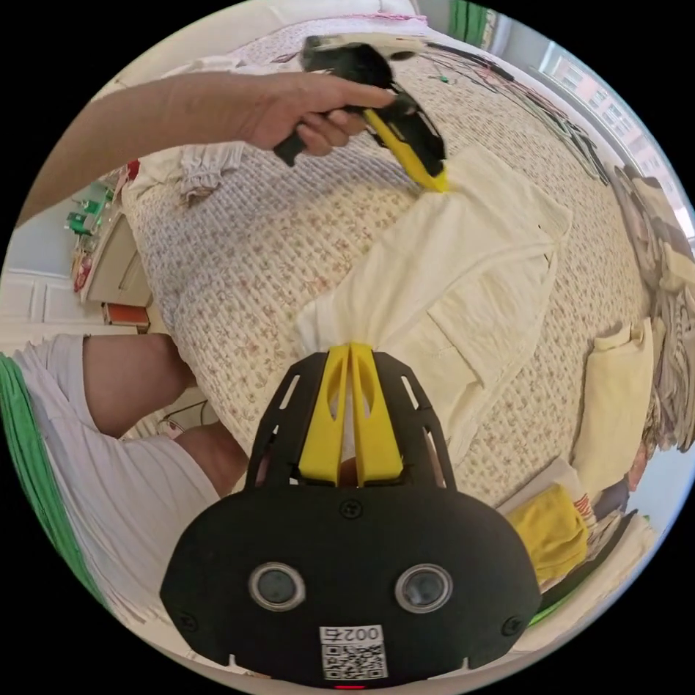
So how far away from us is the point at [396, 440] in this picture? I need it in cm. ~6.8cm
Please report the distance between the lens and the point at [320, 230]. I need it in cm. ~22.4cm
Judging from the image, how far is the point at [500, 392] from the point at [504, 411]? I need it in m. ~0.028m
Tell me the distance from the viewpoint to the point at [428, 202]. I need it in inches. ~7.5in
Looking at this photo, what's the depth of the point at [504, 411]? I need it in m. ~0.195m
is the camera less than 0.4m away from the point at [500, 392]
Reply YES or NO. YES
